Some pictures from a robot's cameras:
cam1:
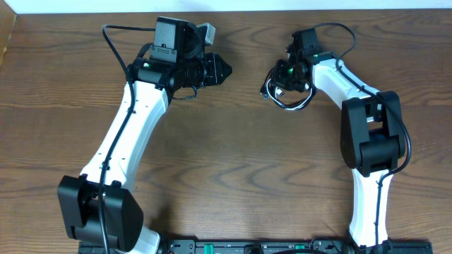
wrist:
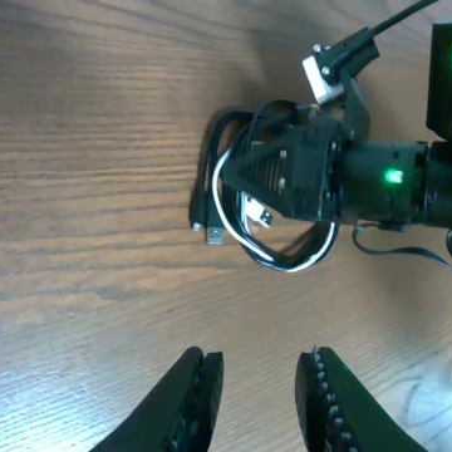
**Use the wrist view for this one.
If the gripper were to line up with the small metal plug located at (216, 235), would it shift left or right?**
left

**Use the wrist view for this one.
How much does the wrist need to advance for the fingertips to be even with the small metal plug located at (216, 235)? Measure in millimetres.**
225

